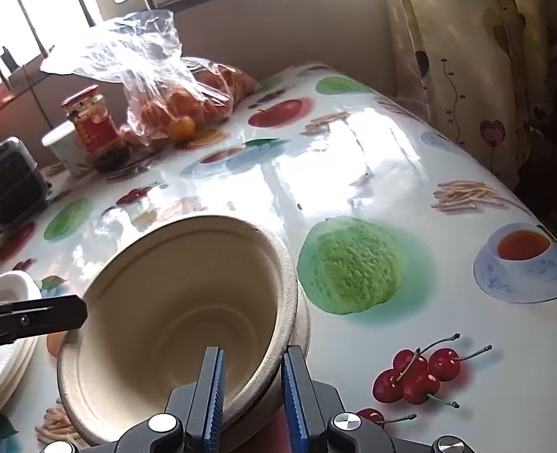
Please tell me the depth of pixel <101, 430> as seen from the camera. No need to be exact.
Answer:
I'd say 0.11 m.
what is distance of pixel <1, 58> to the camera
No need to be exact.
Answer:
Pixel <1, 58> sits about 0.57 m away.
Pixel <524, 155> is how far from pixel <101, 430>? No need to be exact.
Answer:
Roughly 0.65 m.
